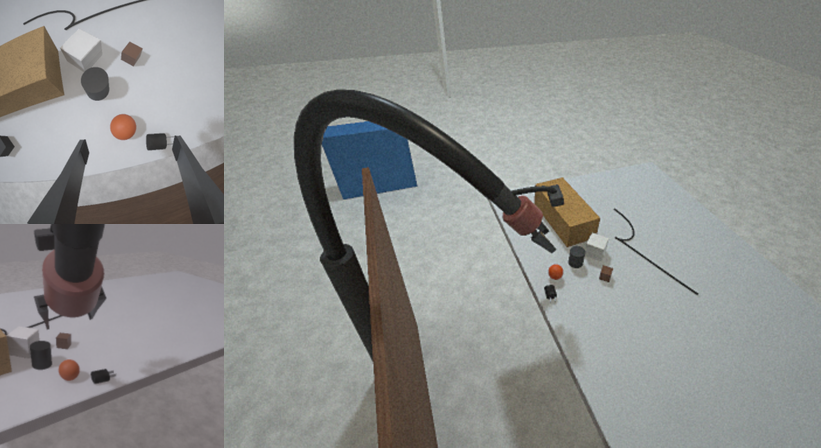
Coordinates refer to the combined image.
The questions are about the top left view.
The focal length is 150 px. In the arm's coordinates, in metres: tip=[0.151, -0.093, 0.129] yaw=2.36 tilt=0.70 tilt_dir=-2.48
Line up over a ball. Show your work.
Ball: pixel (122, 127)
Going straight down, the gripper lands at: (121, 141)
Error right in the image ≈ 0.000 m
Error up in the image ≈ 0.021 m
Image right, in the arm's axes = (cos(yaw), sin(yaw)) = (cos(2.36), sin(2.36)) = (-0.710, 0.704)
Image up, in the arm's axes = (-sin(yaw), cos(yaw)) = (-0.704, -0.710)
Move = error right × image right + error up × image up = 0.000 × (-0.710, 0.704) + 0.021 × (-0.704, -0.710) = (-0.015, -0.015) m
New position = tip + move = (0.151, -0.093) + (-0.015, -0.015) = (0.136, -0.108) m
Distance to move = √((-0.015)² + (-0.015)²) = 0.021 m
Lined up already (within 0.02 m)? 0.021 ≥ 0.02, so no
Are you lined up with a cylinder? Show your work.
Cylinder: pixel (96, 83)
Going straight down, the gripper lands at: (121, 141)
Error right in the image ≈ -0.040 m
Error up in the image ≈ 0.089 m
Image right, in the arm's axes = (cos(yaw), sin(yaw)) = (cos(2.36), sin(2.36)) = (-0.710, 0.704)
Image up, in the arm's axes = (-sin(yaw), cos(yaw)) = (-0.704, -0.710)
Move = error right × image right + error up × image up = -0.040 × (-0.710, 0.704) + 0.089 × (-0.704, -0.710) = (-0.034, -0.091) m
New position = tip + move = (0.151, -0.093) + (-0.034, -0.091) = (0.117, -0.184) m
Distance to move = √((-0.034)² + (-0.091)²) = 0.097 m
Lined up (within 0.02 m)? 0.097 ≥ 0.02, so no
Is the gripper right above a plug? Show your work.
Plug: pixel (156, 141)
Going straight down, the gripper lands at: (121, 141)
Error right in the image ≈ 0.057 m
Error up in the image ≈ -0.002 m
Image right, in the arm's axes = (cos(yaw), sin(yaw)) = (cos(2.36), sin(2.36)) = (-0.710, 0.704)
Image up, in the arm's axes = (-sin(yaw), cos(yaw)) = (-0.704, -0.710)
Move = error right × image right + error up × image up = 0.057 × (-0.710, 0.704) + (-0.002) × (-0.704, -0.710) = (-0.039, 0.042) m
New position = tip + move = (0.151, -0.093) + (-0.039, 0.042) = (0.112, -0.051) m
Distance to move = √((-0.039)² + 0.042²) = 0.057 m
Lined up (within 0.02 m)? 0.057 ≥ 0.02, so no
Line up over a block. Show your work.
Block: pixel (131, 53)
Going straight down, the gripper lands at: (121, 141)
Error right in the image ≈ 0.020 m
Error up in the image ≈ 0.155 m
Image right, in the arm's axes = (cos(yaw), sin(yaw)) = (cos(2.36), sin(2.36)) = (-0.710, 0.704)
Image up, in the arm's axes = (-sin(yaw), cos(yaw)) = (-0.704, -0.710)
Move = error right × image right + error up × image up = 0.020 × (-0.710, 0.704) + 0.155 × (-0.704, -0.710) = (-0.123, -0.096) m
New position = tip + move = (0.151, -0.093) + (-0.123, -0.096) = (0.028, -0.189) m
Distance to move = √((-0.123)² + (-0.096)²) = 0.156 m
Lined up already (within 0.02 m)? 0.156 ≥ 0.02, so no
